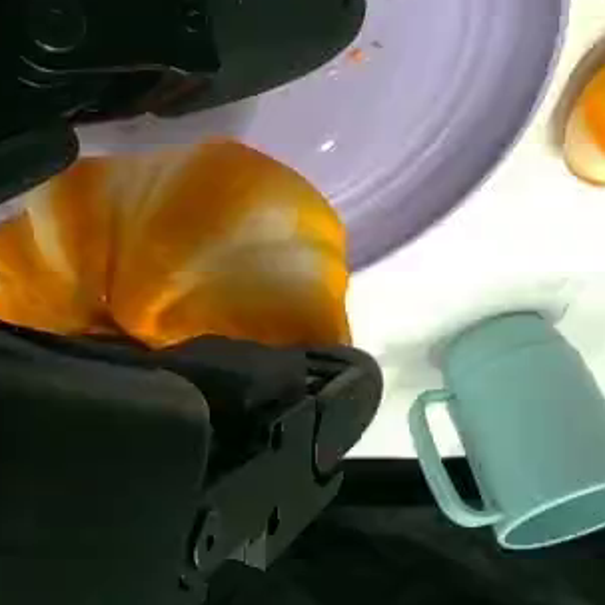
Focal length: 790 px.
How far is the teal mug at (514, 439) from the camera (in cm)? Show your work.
Physical span ≈ 10.9 cm
Edge pixels: (451, 339), (575, 535)
Apparent span = √((575 − 451)² + (535 − 339)²) = 232 px
Depth = focal length × physical span / apparent span = 790 × 10.9 / 232 = 37.1 cm
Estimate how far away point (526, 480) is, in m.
0.351
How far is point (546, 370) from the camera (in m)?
0.378
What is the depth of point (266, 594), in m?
0.778
